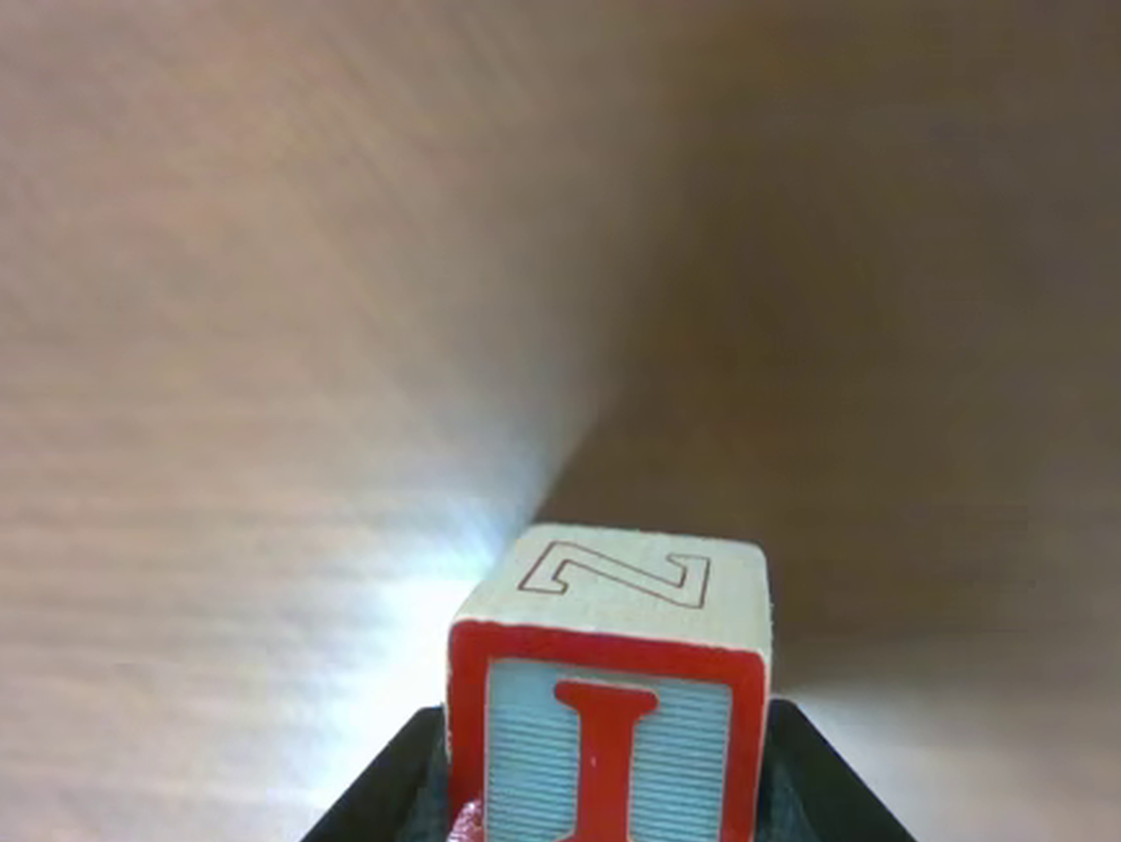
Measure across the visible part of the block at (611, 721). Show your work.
True span ≈ 3.0 cm
Edge pixels: (447, 704), (761, 737)
Apparent span = √((761 − 447)² + (737 − 704)²) = 316 px
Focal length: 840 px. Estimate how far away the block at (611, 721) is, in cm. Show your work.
Depth = focal length × true span ÷ apparent span = 840 × 3.0 ÷ 316 = 8.0 cm
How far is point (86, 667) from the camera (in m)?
0.122
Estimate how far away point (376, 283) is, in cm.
10.2
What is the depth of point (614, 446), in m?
0.101
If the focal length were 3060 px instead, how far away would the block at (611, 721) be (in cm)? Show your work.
Depth = focal length × true span ÷ apparent span = 3060 × 3.0 ÷ 316 = 29.1 cm
